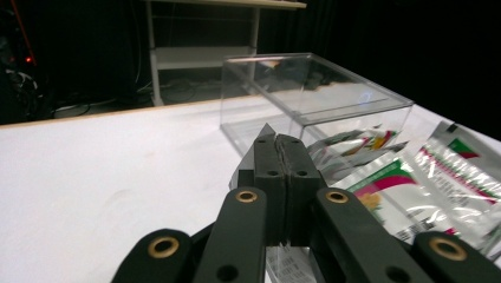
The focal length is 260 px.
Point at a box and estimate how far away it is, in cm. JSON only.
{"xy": [291, 91], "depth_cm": 43.3}
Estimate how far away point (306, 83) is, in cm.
43.0
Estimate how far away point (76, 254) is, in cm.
21.7
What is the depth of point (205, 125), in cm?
41.0
